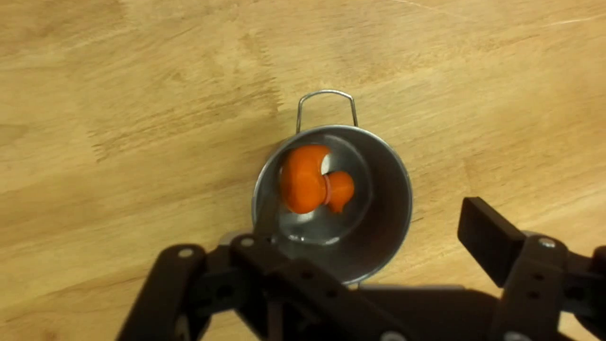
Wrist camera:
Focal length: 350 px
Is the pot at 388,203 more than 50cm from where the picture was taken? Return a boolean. false
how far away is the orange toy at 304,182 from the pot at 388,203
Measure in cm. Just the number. 6.1
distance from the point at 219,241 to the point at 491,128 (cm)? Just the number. 23.1
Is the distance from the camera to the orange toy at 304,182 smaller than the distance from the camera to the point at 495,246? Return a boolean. false
